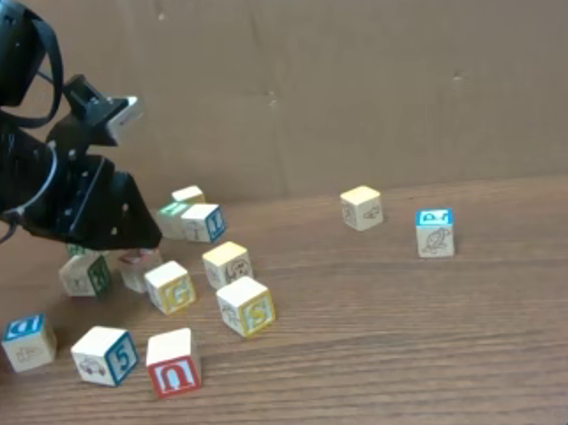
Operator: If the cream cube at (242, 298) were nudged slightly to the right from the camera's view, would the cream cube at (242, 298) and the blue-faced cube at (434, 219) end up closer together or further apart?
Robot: closer together
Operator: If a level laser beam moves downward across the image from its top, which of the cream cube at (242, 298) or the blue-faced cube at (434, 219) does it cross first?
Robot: the blue-faced cube
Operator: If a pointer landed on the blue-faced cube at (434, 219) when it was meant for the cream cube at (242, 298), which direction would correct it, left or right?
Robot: left
